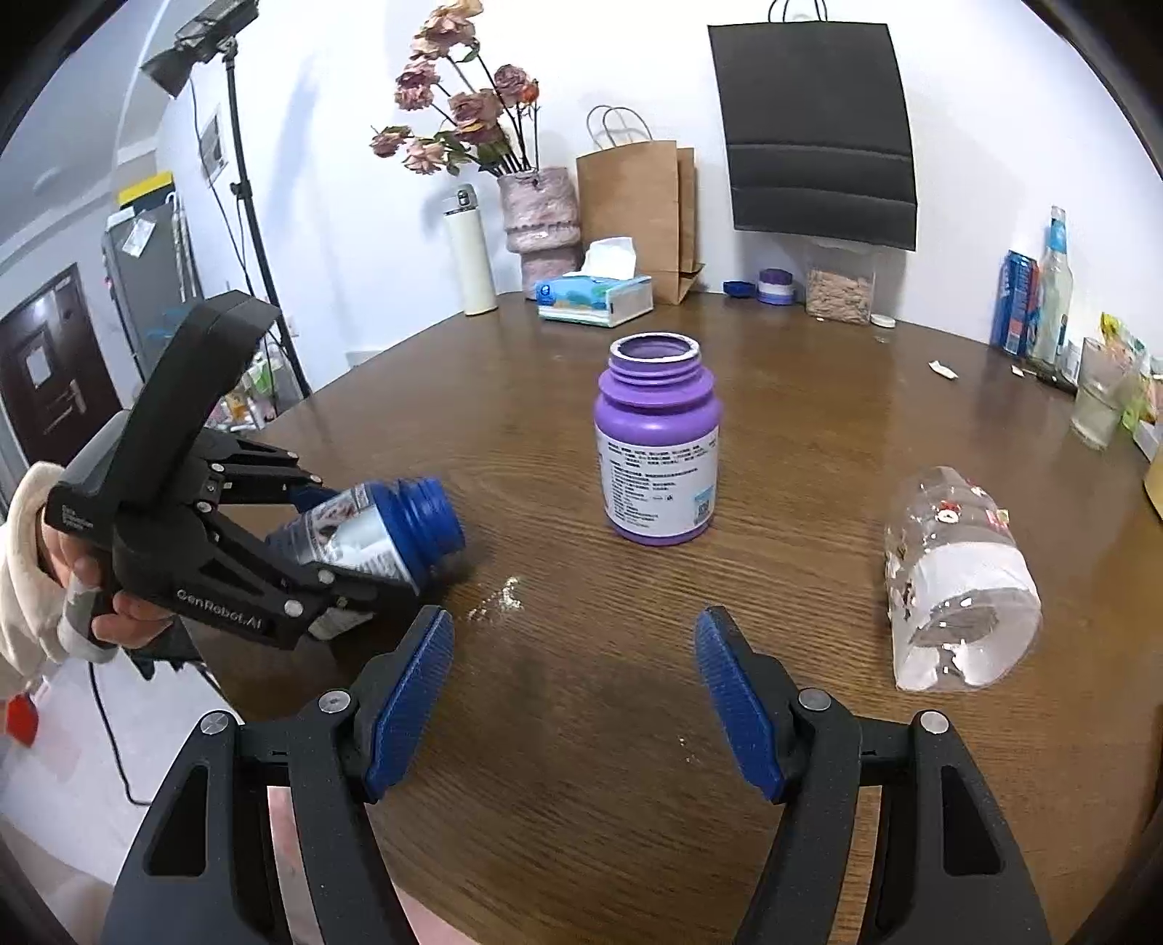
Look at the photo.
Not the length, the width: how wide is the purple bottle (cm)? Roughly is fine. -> 6
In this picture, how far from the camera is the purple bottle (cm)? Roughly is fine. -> 19
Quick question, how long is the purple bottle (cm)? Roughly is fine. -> 11
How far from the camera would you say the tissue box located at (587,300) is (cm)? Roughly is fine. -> 53
